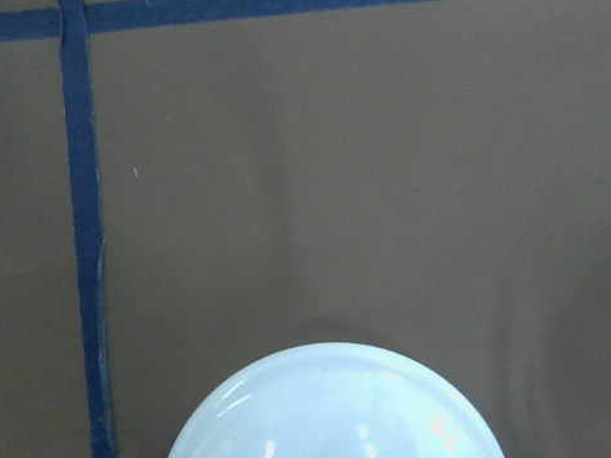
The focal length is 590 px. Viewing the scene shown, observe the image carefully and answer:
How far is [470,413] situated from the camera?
0.186 meters

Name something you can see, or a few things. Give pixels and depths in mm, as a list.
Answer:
- lid [334, 443]: 185 mm

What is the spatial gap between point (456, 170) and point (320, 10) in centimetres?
6.9

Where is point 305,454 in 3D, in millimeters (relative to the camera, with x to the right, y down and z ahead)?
(0, 70, 185)

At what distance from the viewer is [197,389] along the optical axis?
194mm

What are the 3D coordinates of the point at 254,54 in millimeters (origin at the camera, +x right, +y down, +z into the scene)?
(-17, -58, 195)

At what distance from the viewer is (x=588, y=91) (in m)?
0.193

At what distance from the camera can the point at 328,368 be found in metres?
0.185

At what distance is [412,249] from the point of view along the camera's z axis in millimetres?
193

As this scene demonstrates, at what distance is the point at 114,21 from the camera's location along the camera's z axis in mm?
197

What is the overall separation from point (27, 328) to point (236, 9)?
0.126m

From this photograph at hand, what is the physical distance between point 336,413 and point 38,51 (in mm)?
153

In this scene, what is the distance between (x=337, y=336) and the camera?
19.3 centimetres

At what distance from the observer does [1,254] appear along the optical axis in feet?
0.643
